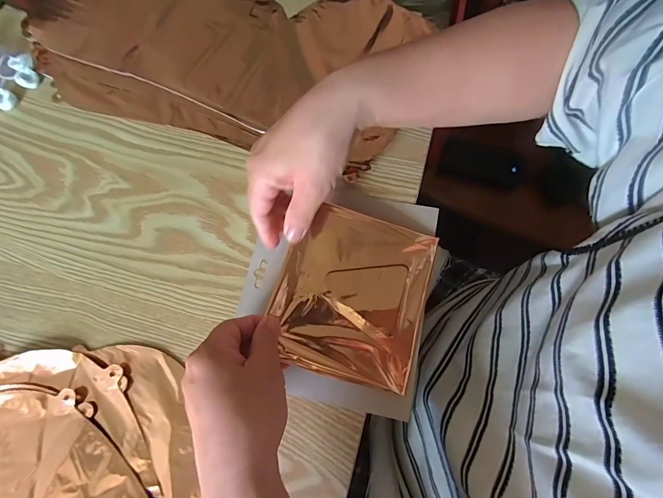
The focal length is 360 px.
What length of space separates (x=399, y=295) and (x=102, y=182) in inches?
12.44

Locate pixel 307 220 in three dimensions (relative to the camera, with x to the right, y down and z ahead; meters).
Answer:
(-0.019, -0.023, 0.286)

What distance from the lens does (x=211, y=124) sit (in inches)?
15.28

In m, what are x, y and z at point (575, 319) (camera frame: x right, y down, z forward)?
(0.159, 0.046, 0.235)

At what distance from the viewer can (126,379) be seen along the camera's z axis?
1.011 ft

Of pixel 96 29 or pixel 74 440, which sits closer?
pixel 74 440

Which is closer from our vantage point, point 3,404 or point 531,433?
point 531,433

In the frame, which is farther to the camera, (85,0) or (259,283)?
(85,0)

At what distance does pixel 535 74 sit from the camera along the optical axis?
0.862 feet

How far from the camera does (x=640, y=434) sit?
0.173 metres

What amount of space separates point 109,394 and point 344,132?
289 mm

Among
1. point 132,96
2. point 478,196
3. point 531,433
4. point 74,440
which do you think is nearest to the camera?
point 531,433

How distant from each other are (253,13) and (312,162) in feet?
0.983

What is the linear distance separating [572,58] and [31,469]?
1.694 ft

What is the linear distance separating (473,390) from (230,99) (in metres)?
0.380

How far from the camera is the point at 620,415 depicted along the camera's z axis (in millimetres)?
185

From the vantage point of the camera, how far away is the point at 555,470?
210mm

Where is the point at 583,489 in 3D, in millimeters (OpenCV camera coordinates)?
(134, 129, 191)

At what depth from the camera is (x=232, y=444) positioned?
20.2cm

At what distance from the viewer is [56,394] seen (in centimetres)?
30.5

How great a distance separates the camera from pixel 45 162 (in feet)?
1.236

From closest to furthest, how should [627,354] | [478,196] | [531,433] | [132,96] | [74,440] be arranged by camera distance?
[627,354] → [531,433] → [74,440] → [132,96] → [478,196]

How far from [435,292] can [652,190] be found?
0.955 ft
